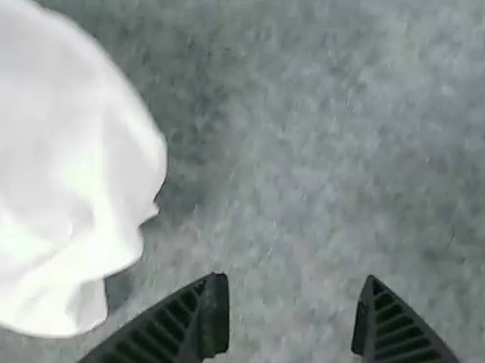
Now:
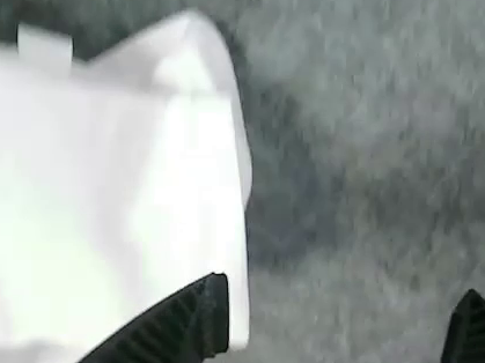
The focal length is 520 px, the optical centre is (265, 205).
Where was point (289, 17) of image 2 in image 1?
[38, 0]
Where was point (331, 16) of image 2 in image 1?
out of view
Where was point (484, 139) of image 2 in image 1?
[202, 44]
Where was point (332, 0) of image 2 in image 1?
out of view
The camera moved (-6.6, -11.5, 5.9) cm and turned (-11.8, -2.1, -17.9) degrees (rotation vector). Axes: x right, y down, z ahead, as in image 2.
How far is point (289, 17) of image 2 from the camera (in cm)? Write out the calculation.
Same point in image 1: (38, 0)
Lens distortion: small
Without the rotation = (38, 0) rotated by (11.8, 2.1, 17.9) degrees = (133, -198)
Shift in y = -198 - 17 = -215 px
Pixels from centre = -198 - 205 = -403 px
Depth = (focal length * move down - pixels from centre * move ahead) / shift = (520 * (-11.5) - (-403) * 5.9) / (-215) = (-5980 - (-2377.7)) / (-215) = -3602.3 / (-215) = 16.8 cm
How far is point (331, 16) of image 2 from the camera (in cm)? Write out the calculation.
Same point in image 1: out of view, so can't triangulate
Depth: about 17.1 cm
